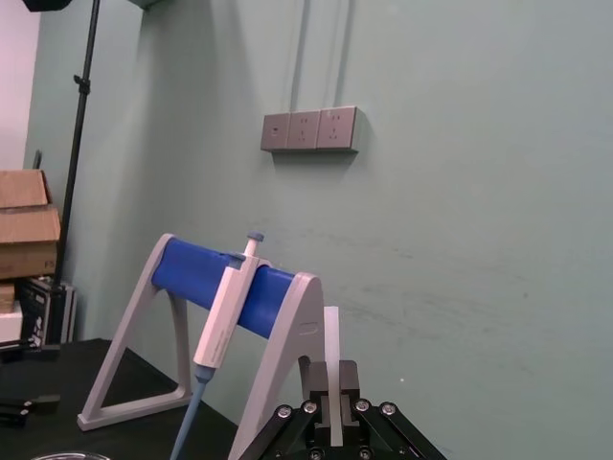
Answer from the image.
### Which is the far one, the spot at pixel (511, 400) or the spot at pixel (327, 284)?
the spot at pixel (327, 284)

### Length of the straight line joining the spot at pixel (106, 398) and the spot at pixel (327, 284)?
0.450 m

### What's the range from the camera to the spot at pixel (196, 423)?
0.558 m

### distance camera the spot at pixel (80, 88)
0.990 m

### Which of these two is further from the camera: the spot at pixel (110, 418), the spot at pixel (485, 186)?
the spot at pixel (485, 186)

